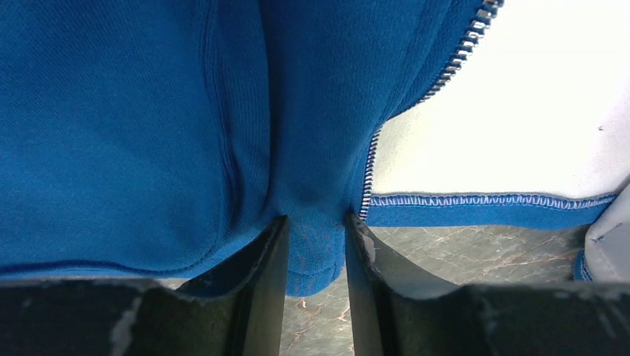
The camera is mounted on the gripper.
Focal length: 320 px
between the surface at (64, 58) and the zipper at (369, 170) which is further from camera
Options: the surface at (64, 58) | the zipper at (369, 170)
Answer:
the zipper at (369, 170)
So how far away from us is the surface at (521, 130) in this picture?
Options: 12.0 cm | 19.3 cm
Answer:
12.0 cm
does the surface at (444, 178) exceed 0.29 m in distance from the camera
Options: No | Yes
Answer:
No
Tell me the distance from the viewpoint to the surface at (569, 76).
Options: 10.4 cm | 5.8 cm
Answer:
10.4 cm
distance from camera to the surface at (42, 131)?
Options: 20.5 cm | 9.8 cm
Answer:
9.8 cm
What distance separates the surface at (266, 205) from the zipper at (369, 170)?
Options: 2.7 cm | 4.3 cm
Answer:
4.3 cm
